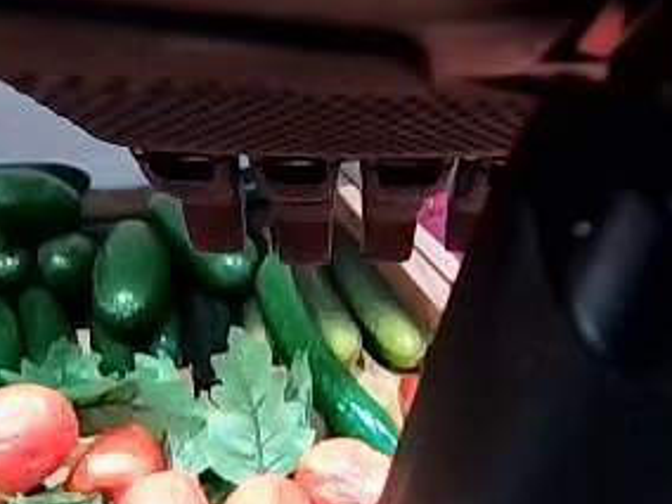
How big is the depth gap between the spot at pixel [145, 252] and the spot at pixel [552, 308]? Measure in millimetres. No need to be exact. Tell me briefly. -> Around 415 millimetres, I think.
So how far away from us is the spot at pixel [294, 171] in this picture? Measure in millimetres. No need to be exact. Tell me briefly. -> Approximately 137 millimetres.
Any idea how far the spot at pixel [552, 308] is from the spot at pixel [145, 252]? Measure in millimetres. No need to be exact. Tell me briefly. -> I get 437 millimetres.
Which is nearest the camera out of the spot at pixel [126, 377] and the spot at pixel [292, 273]? Tell me briefly. -> The spot at pixel [126, 377] is in front.
Give the depth of the spot at pixel [247, 351] relative to the camera. Measure in millimetres. No need to be exact. Tell me briefly. -> Estimated at 313 millimetres.
In this picture, how far from the camera is the spot at pixel [195, 332]? Measure in millimetres. No need to be exact. Tell me briefly. -> I'd estimate 430 millimetres.
How far off is the spot at pixel [292, 273] from the spot at pixel [247, 351]? Measure in millimetres. No need to be exact. Tell me briefly. -> I'd say 133 millimetres.
need distance the spot at pixel [126, 377] to the spot at pixel [294, 171]
Measure in millimetres. No need to be exact. Tell me briefly. -> That's roughly 210 millimetres.
